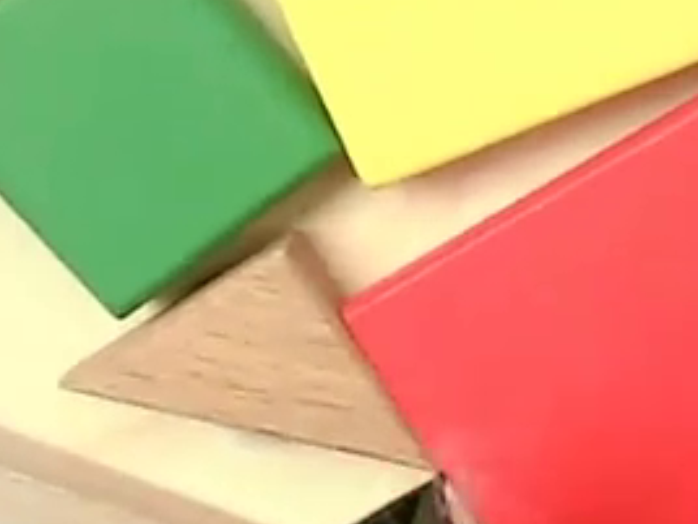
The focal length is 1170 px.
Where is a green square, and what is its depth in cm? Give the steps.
Pixel: (118, 95)
Edge pixels: (12, 206), (245, 7)
Size in the image = sqrt((245 - 12)**2 + (206 - 7)**2) = 306 px
True size ~ 3.5 cm
Distance = focal length * true size / size in the image = 1170 * 3.5 / 306 = 13.4 cm
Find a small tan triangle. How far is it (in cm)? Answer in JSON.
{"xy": [251, 355], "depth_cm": 14.2}
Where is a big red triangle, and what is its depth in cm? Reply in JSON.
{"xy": [571, 355], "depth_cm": 13.9}
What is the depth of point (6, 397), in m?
0.15
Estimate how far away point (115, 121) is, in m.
0.13
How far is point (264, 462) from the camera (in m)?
0.15
